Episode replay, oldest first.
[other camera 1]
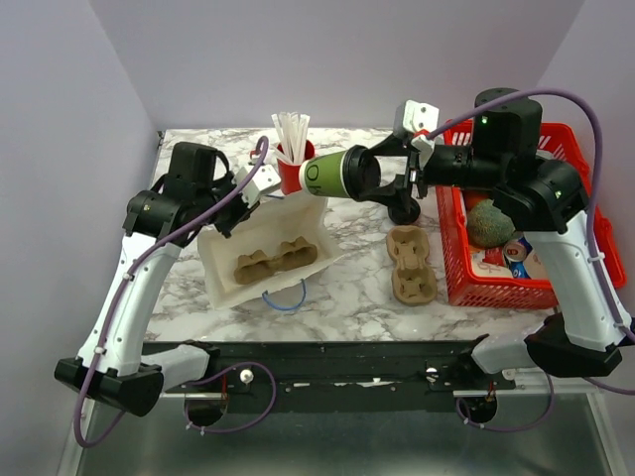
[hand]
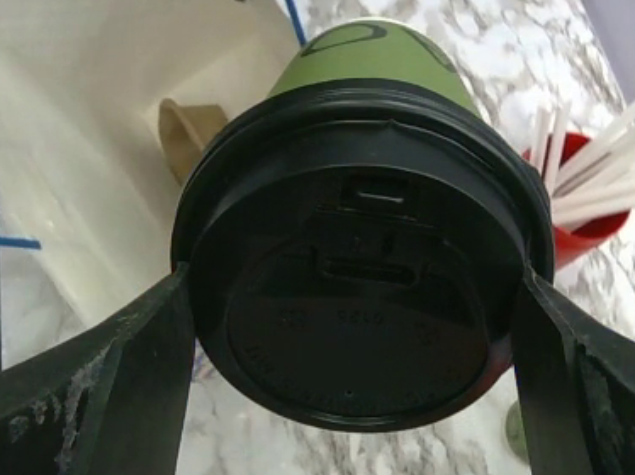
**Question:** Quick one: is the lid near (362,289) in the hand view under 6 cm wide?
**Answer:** no

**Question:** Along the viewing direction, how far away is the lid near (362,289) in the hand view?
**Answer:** Somewhere near 14.0 cm.

